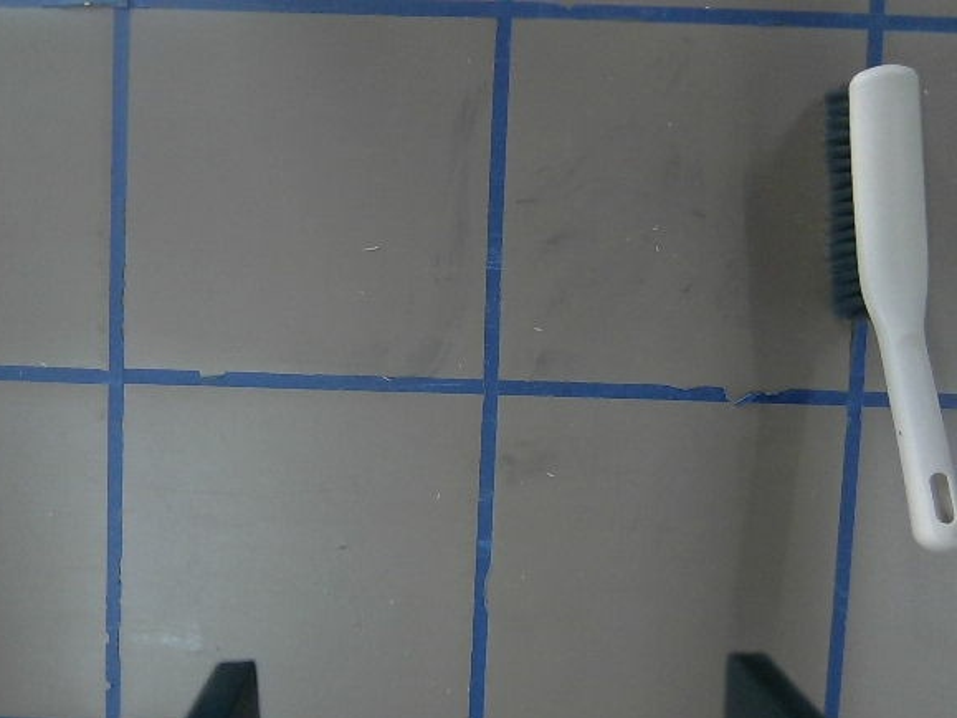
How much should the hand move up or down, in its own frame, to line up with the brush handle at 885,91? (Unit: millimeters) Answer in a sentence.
It's 203 mm up.
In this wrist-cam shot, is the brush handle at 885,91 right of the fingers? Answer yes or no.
yes
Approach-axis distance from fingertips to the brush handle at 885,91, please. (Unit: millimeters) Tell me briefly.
Still 298 mm.
